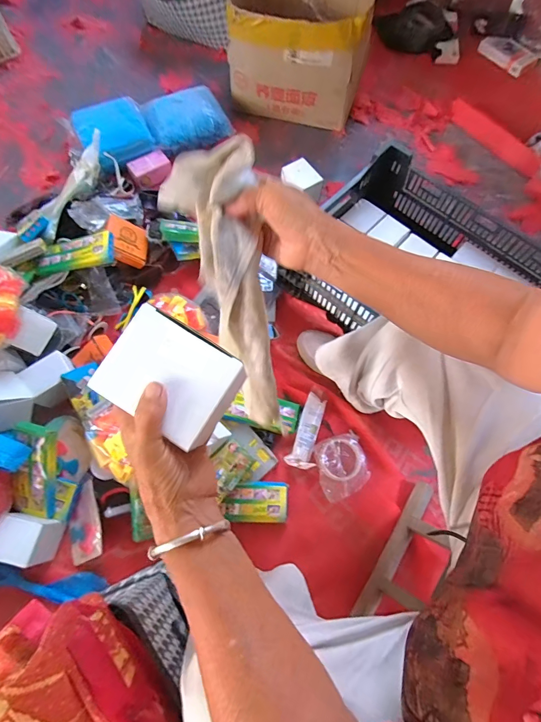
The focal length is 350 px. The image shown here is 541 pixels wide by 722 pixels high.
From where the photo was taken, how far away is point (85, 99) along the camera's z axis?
1.12m

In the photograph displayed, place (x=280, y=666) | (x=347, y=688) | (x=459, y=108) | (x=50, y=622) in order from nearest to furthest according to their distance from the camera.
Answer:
(x=280, y=666), (x=347, y=688), (x=50, y=622), (x=459, y=108)

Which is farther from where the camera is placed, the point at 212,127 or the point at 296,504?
the point at 212,127

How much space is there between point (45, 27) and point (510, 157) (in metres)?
1.64

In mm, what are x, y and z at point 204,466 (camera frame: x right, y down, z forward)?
(-57, 92, 306)

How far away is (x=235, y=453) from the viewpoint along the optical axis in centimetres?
70.8

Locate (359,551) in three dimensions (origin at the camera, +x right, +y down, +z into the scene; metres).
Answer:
(0.174, 0.370, 0.687)

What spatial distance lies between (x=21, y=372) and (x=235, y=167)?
26.94 inches

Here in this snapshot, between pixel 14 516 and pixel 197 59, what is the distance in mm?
1496

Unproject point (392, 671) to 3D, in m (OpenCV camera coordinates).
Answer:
(0.102, 0.259, 0.295)

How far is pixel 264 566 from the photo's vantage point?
0.66m

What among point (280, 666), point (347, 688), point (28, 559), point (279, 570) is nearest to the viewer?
point (280, 666)

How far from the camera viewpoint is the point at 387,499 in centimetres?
72.6

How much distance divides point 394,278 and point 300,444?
1.583 feet

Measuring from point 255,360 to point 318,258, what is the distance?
7.13 inches

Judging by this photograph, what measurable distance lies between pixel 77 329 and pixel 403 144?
1057 millimetres

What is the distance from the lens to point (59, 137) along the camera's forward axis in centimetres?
100.1

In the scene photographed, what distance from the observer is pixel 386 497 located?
28.67 inches

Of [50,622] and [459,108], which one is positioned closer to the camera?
[50,622]

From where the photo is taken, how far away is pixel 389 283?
12.94 inches

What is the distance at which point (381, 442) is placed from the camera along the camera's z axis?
2.540 ft

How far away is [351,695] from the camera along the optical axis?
270 millimetres

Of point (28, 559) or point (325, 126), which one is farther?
point (325, 126)
